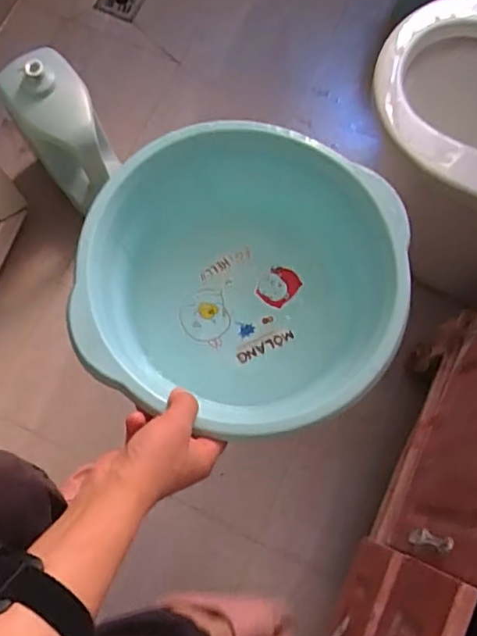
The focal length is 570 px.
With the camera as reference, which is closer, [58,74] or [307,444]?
[58,74]

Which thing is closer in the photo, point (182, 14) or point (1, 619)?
point (1, 619)

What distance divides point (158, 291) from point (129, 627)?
530mm

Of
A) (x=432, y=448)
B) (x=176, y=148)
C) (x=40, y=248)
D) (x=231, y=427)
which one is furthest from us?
(x=40, y=248)

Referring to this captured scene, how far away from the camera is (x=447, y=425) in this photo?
0.801 meters

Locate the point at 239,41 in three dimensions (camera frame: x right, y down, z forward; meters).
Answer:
(0.001, -0.662, 1.379)

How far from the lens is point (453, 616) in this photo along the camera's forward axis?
48.0cm

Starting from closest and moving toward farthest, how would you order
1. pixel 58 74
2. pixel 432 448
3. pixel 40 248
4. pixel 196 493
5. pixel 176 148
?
pixel 176 148, pixel 432 448, pixel 58 74, pixel 196 493, pixel 40 248

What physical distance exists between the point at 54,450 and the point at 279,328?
0.736 m

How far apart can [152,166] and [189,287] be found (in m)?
0.129

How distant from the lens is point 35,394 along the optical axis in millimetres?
1166

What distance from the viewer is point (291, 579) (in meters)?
1.061

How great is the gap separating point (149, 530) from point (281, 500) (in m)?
0.271

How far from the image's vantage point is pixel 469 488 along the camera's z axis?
61.8cm

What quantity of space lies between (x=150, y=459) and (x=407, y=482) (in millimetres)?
590

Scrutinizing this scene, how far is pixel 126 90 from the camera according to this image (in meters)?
1.477

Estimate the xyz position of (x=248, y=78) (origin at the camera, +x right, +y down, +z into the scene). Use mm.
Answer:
(25, -588, 1415)

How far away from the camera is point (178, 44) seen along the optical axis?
1373 millimetres

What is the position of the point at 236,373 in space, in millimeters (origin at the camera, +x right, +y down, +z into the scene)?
(-2, 54, 548)

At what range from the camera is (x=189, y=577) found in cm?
104.9

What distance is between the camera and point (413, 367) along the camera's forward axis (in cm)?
124.2

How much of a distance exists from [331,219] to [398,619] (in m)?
0.417
